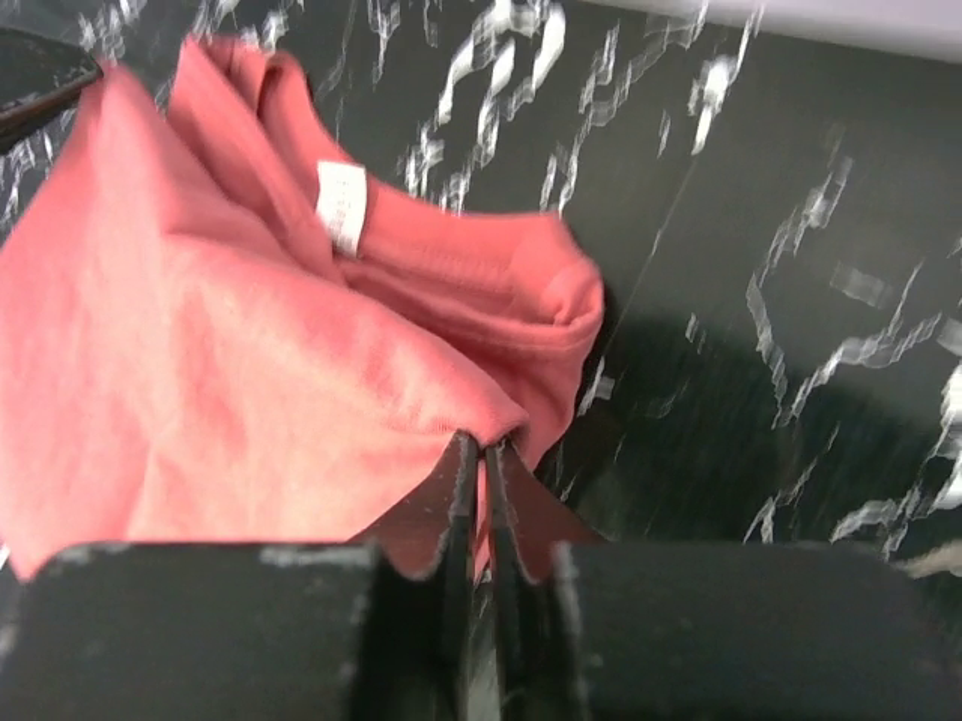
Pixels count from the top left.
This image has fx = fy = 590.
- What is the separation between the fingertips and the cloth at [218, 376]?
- Looks like 10.7 centimeters.
